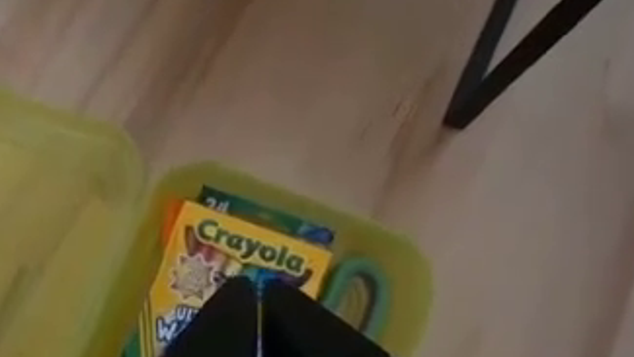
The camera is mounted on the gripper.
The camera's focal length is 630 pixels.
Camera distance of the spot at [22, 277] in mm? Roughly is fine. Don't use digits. Two hundred ninety-three millimetres
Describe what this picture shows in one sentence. A robot or hand-held gripper's dark fingers reach over an open yellow-green plastic container holding a yellow Crayola box, another box behind it and a green curved handle, on a wood-look surface with a black metal leg nearby.
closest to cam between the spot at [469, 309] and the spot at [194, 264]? The spot at [194, 264]
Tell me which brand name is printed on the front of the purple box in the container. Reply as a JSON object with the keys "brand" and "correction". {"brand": "Crayola", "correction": "The box at the front is yellow, not purple."}
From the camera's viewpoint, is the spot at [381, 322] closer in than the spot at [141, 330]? No
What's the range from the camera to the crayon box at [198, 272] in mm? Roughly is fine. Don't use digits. Two hundred seventy-eight millimetres
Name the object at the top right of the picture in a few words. A black, angled metal leg
